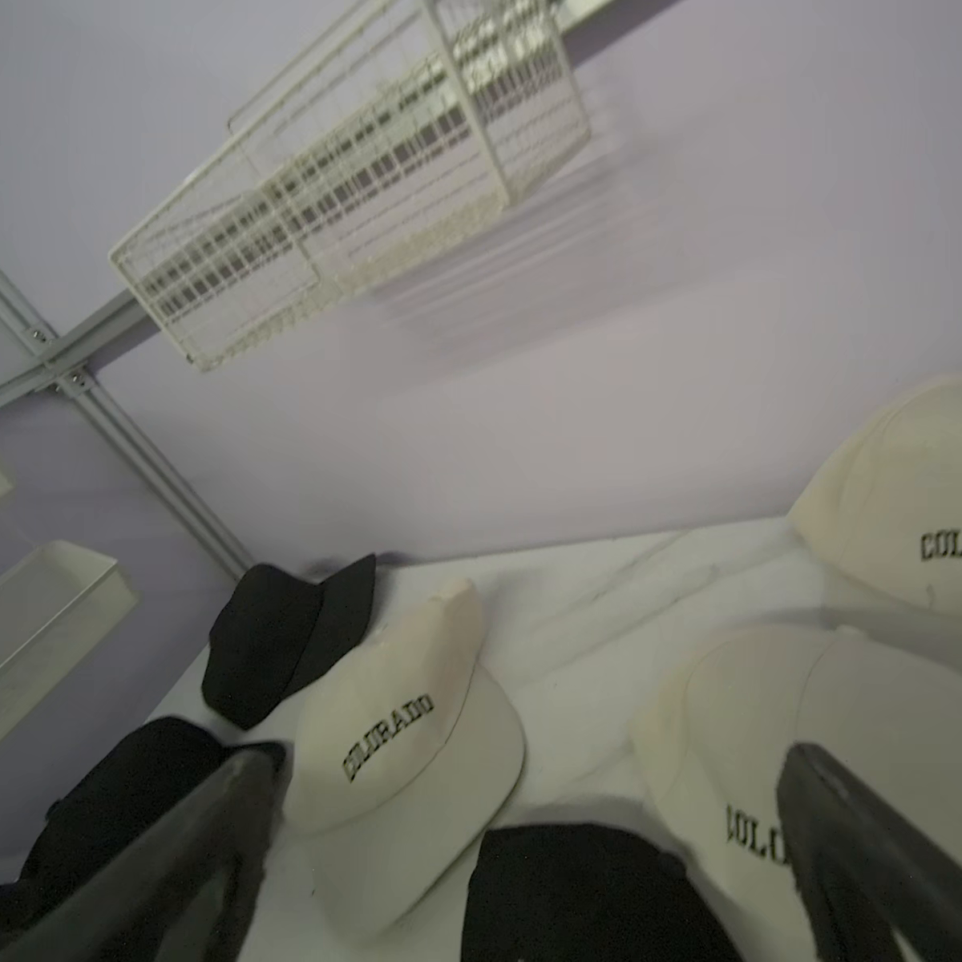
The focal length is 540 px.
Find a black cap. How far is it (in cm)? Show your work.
Position in the image: (575, 890)
Endpoints: (469, 893), (697, 893)
Size in pixels = 697 - 469 = 228 px
True size ≈ 12.3 cm
Distance from the camera = focal length · true size / size in pixels = 540 · 12.3 / 228 = 29.1 cm
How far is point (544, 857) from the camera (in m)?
0.300
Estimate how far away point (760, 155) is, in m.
0.343
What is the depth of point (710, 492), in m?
0.503
